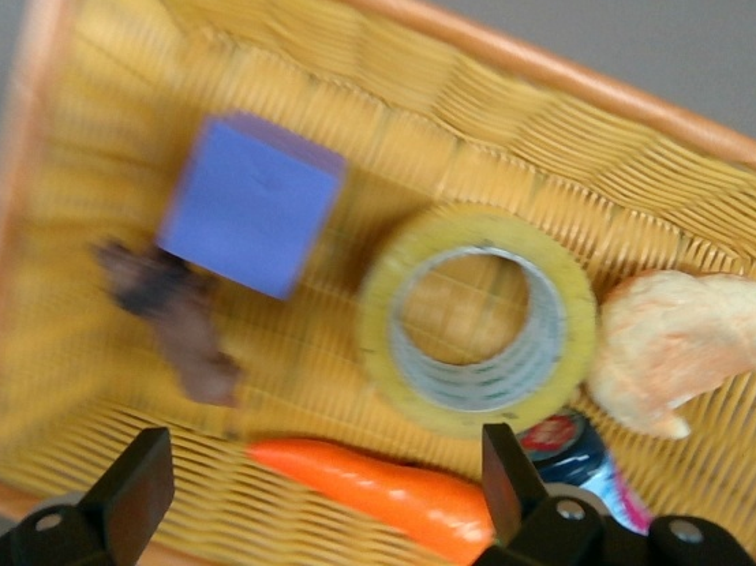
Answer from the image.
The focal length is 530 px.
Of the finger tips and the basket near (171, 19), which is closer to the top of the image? the basket near (171, 19)
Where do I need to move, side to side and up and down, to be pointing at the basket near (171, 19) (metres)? 0.080 left and 0.154 up
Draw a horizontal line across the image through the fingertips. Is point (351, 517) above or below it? below
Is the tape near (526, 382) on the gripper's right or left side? right
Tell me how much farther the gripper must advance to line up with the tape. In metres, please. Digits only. 0.089
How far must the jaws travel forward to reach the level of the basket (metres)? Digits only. 0.105
